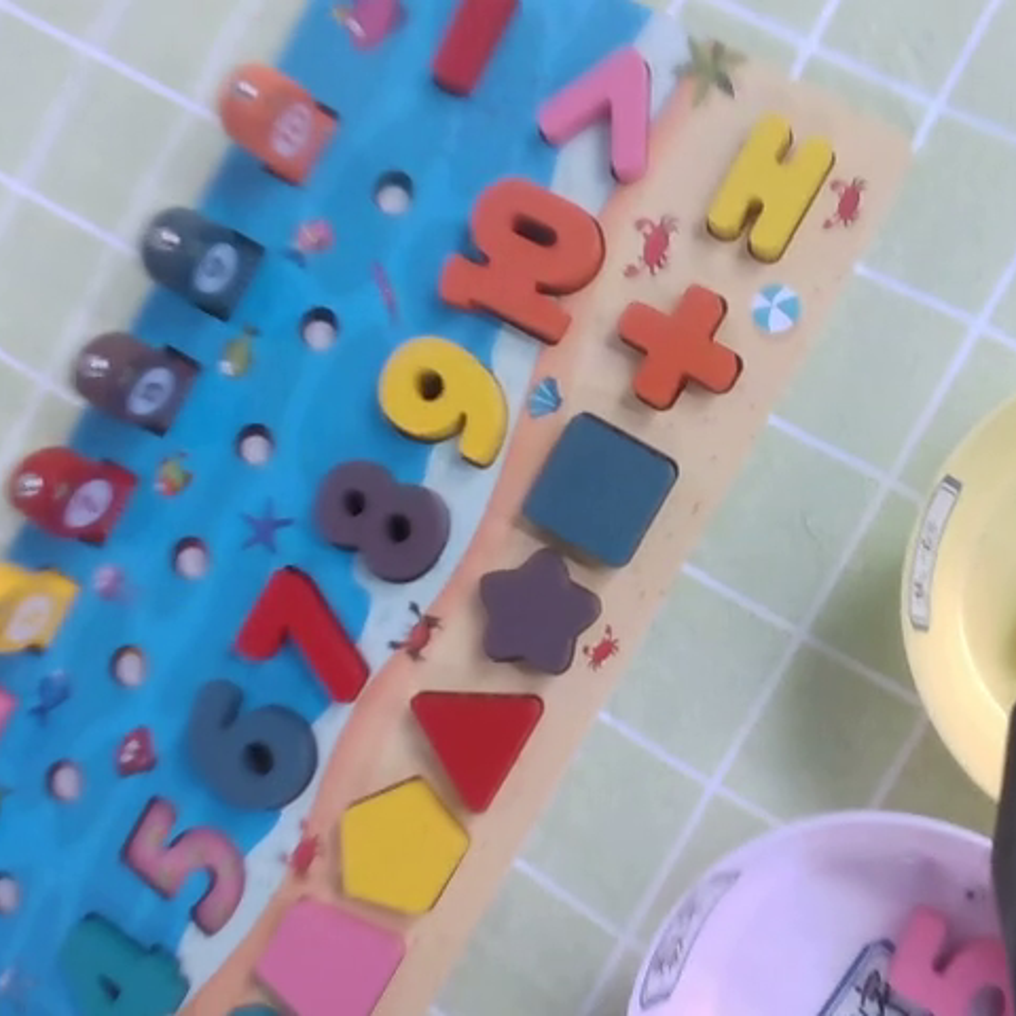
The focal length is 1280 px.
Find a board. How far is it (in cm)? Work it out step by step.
Location: (509, 265)
Opposite edges: (75, 374), (617, 677)
Apparent size = sqrt((617 - 75)**2 + (677 - 374)**2) = 621 px
Real size ~ 18.9 cm
Distance = focal length * real size / apparent size = 1280 * 18.9 / 621 = 39.0 cm
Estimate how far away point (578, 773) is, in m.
0.375
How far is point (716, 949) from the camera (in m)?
0.348
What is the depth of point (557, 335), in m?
0.385
